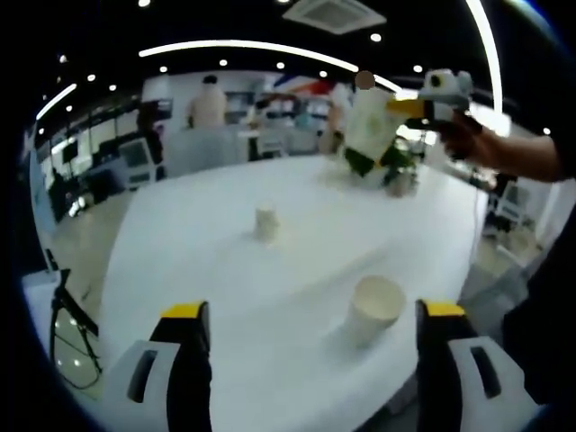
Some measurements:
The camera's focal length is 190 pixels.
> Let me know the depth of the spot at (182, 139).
85.4 centimeters
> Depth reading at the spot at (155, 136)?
141.5 centimeters
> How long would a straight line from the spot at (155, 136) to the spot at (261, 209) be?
202.4 centimeters
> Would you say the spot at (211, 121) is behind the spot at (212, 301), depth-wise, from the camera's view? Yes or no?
yes
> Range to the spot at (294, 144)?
285.6 centimeters
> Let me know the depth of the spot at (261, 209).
43.6 centimeters
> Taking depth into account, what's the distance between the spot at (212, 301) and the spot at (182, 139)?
99.5 centimeters
